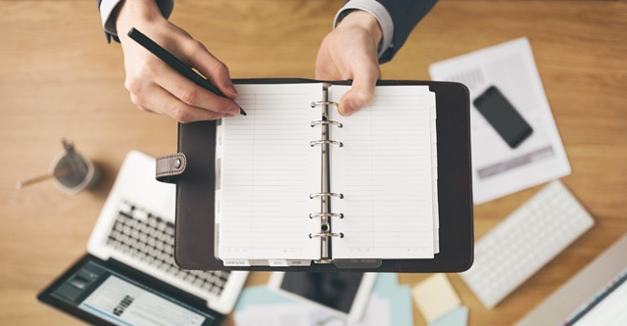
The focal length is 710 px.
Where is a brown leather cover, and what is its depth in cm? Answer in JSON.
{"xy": [448, 191], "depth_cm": 71.2}
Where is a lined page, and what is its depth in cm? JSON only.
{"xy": [268, 174], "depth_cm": 69.0}
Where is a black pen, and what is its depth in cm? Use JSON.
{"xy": [174, 63], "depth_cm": 67.9}
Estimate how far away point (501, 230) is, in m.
0.924
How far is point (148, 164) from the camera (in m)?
0.943
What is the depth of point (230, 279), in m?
0.917
